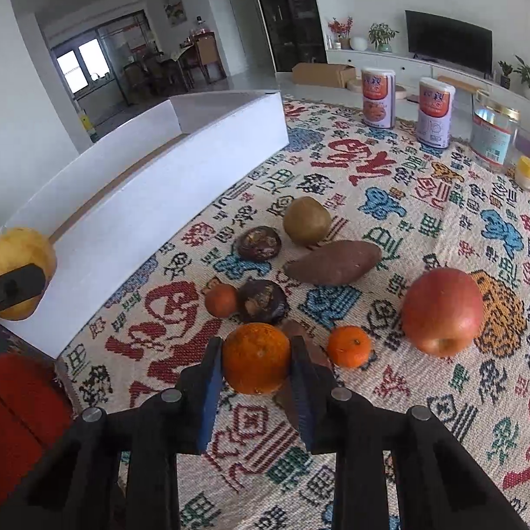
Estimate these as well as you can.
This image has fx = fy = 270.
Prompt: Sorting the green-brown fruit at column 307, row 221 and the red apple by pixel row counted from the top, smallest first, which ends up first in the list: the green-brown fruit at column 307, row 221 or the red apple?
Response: the green-brown fruit

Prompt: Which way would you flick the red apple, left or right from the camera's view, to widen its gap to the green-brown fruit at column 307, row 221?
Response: right

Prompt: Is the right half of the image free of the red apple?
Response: no

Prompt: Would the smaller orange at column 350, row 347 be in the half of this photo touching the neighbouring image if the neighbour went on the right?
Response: yes

